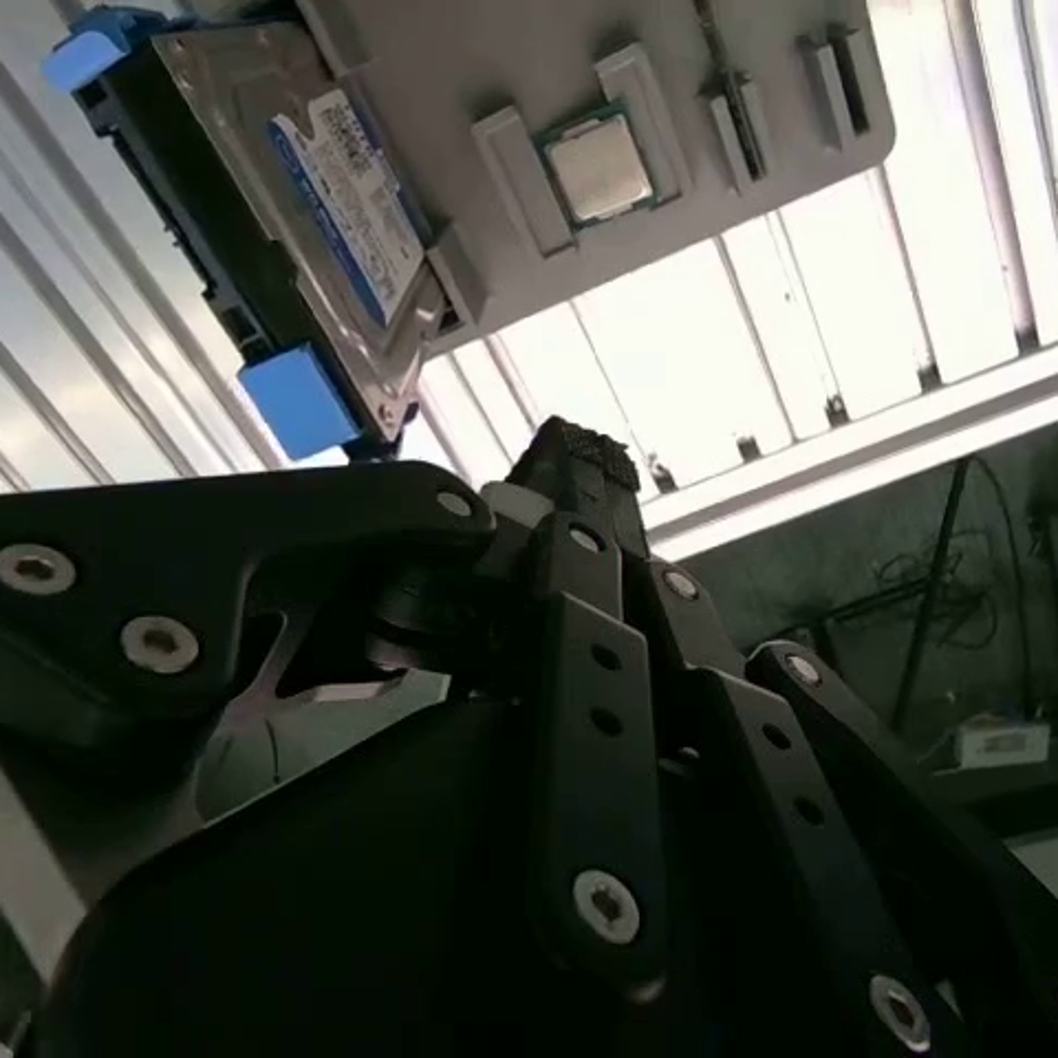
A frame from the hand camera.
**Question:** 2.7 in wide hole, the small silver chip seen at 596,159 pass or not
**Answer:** Yes

